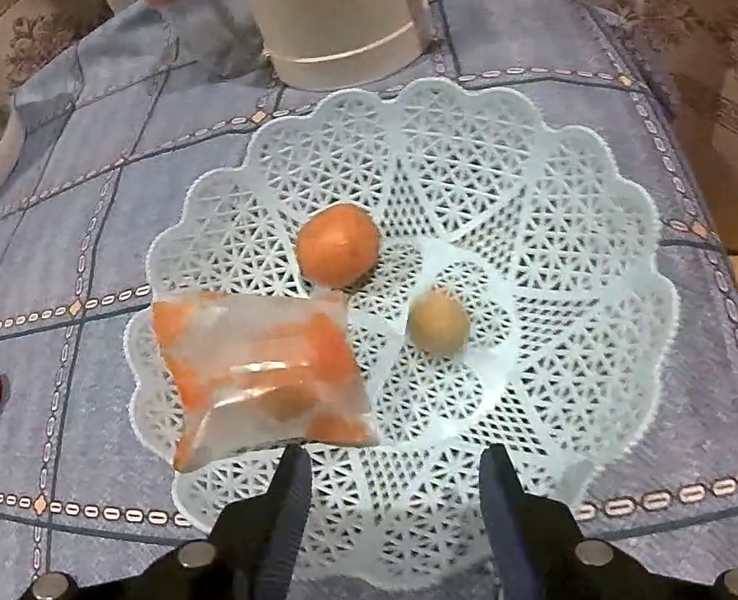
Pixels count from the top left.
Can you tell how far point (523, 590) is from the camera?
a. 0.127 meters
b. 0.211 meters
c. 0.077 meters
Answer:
c
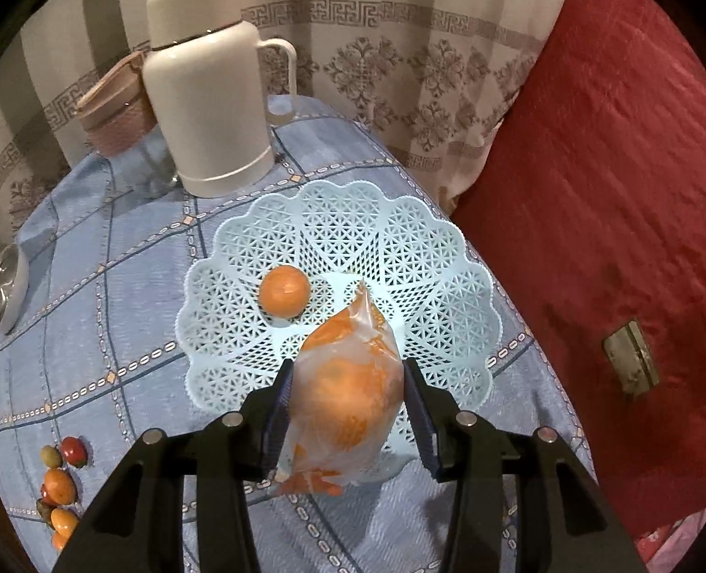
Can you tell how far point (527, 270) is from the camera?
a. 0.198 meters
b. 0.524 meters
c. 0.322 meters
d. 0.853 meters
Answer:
d
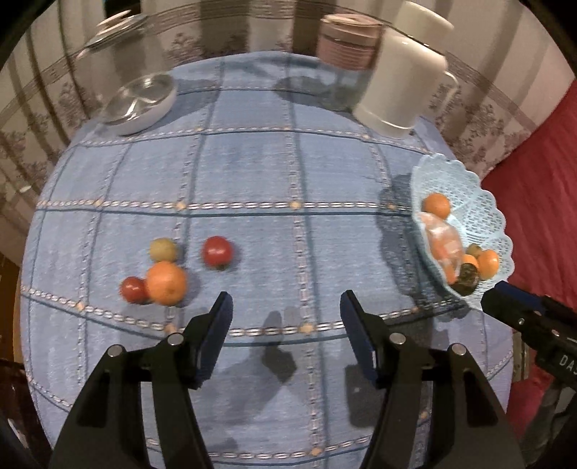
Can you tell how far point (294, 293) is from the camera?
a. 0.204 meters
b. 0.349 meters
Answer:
a
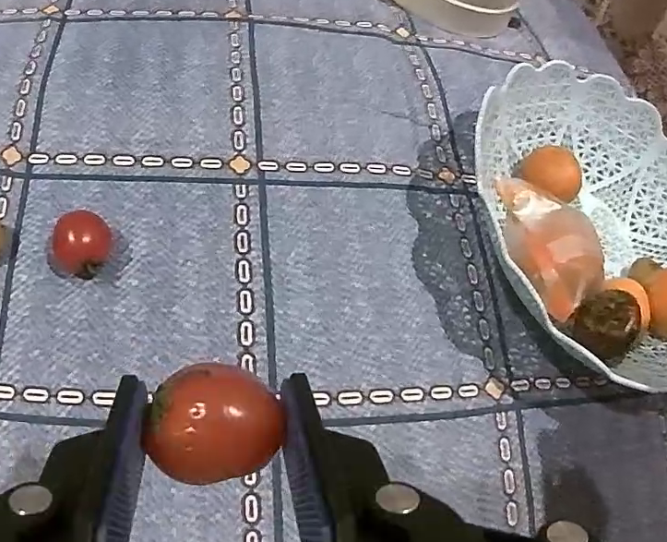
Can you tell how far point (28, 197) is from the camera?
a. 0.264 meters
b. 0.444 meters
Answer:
a
